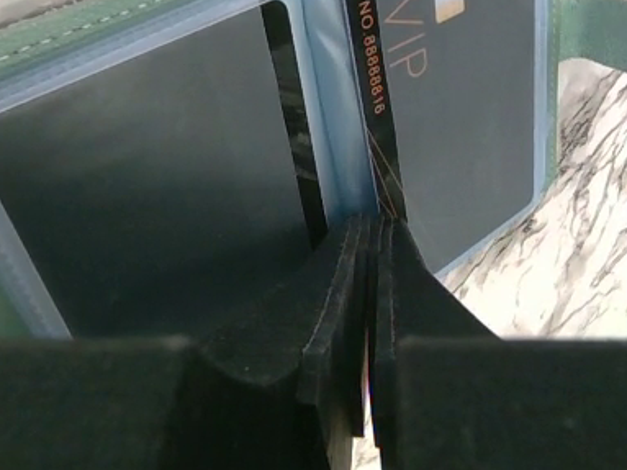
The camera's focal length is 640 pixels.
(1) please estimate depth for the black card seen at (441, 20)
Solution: Close to 0.138 meters.
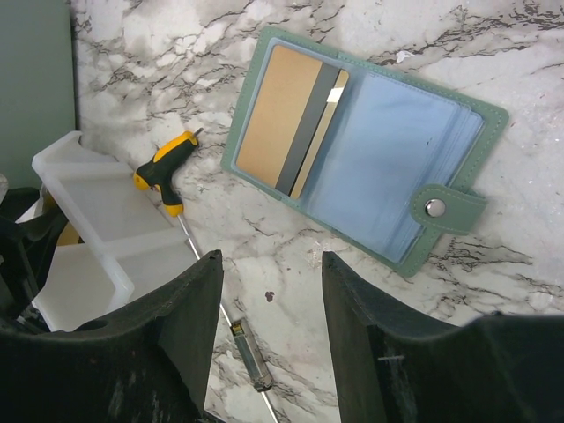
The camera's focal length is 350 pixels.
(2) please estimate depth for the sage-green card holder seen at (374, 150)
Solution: Close to 0.201 meters.
